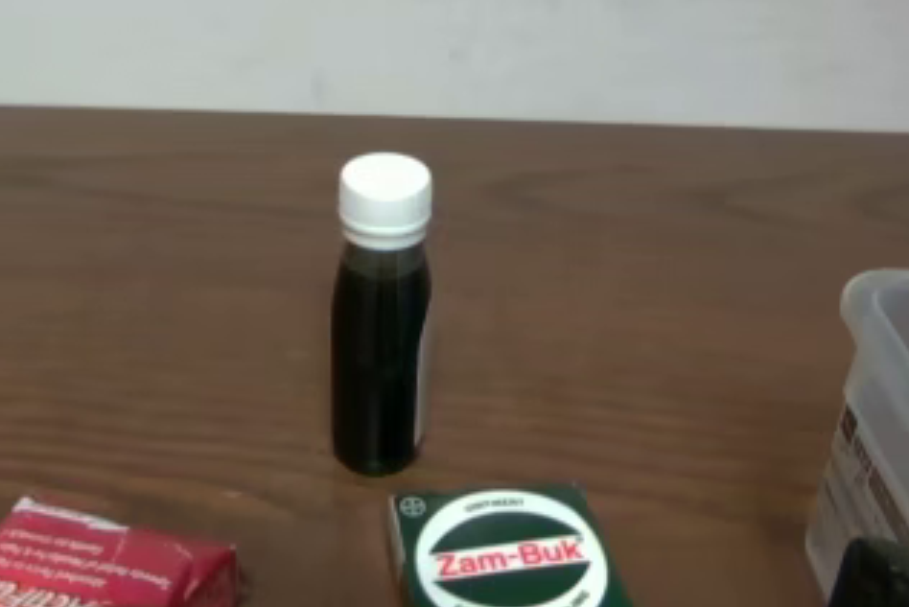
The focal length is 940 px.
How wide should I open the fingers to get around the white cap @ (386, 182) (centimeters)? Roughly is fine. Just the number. 3
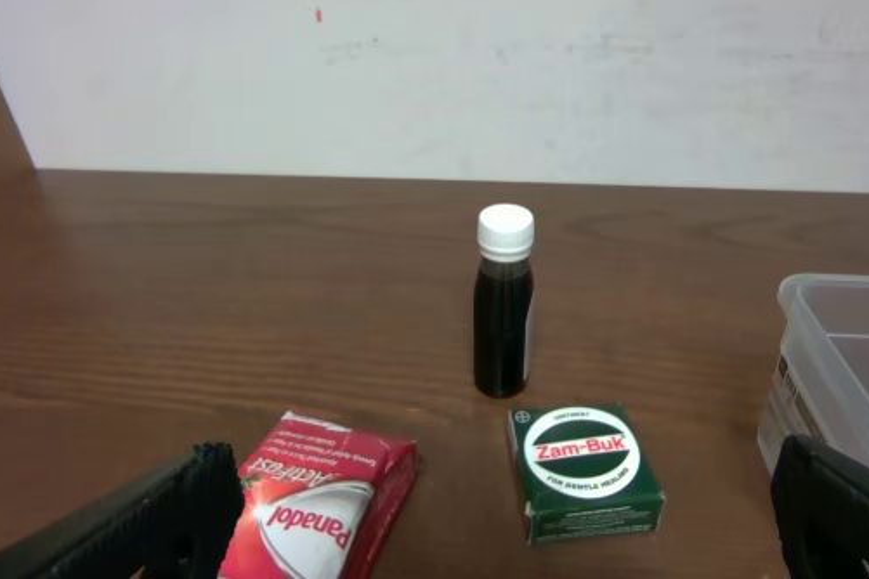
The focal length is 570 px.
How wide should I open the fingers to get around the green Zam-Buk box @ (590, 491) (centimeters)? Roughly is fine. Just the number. 6
